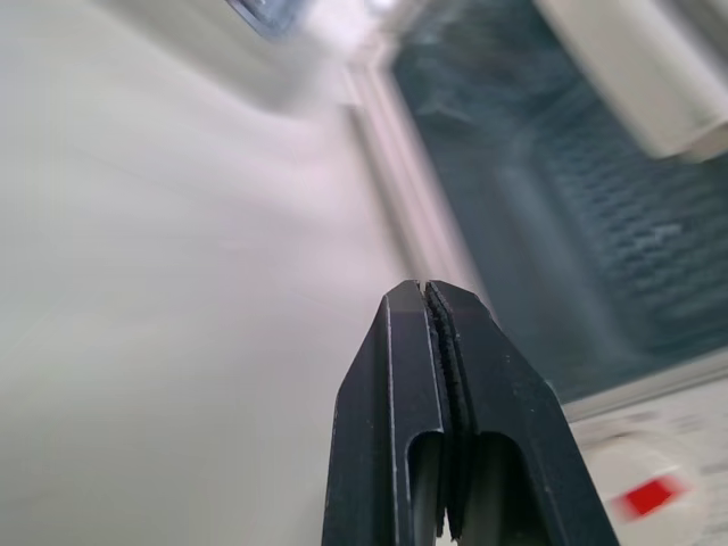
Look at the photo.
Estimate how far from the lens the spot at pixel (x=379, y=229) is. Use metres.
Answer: 0.31 m.
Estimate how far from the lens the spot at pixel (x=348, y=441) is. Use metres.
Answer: 0.06 m.
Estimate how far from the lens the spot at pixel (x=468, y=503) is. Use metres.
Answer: 0.06 m.
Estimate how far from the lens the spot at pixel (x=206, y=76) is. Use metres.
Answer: 0.27 m.
